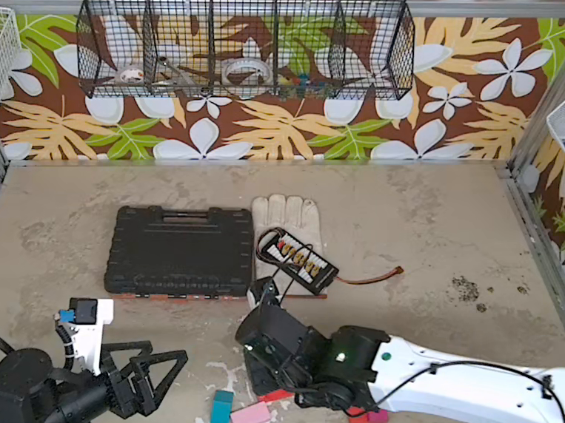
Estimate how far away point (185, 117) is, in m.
1.175
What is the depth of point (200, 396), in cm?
89.6
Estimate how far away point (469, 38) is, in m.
1.020
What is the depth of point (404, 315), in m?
0.995
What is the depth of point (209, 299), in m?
0.984
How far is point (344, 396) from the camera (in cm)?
55.9
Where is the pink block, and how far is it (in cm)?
(254, 415), 86.7 cm
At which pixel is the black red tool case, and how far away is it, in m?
(152, 253), 1.012 m
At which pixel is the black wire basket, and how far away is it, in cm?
(214, 36), 98.2 cm
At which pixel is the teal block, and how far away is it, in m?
(220, 415), 0.869 m
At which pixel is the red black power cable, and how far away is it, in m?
(399, 270), 1.046 m
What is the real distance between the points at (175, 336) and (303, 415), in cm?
26.3
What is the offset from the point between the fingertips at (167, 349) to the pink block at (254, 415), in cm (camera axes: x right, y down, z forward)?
12.1, 14.1, 14.9
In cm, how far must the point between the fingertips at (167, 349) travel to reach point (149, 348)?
4.8
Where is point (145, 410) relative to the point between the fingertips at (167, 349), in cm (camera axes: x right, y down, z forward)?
-1.4, 4.6, -9.6
